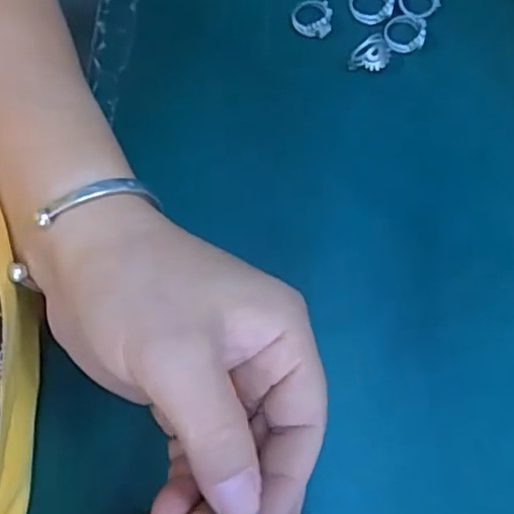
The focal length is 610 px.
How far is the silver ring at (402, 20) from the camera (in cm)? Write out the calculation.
Endpoints: (383, 33), (426, 33)
Physical size ≈ 2.3 cm
Size in pixels = 426 - 383 = 43 px
Distance from the camera = focal length · physical size / size in pixels = 610 · 2.3 / 43 = 32.6 cm
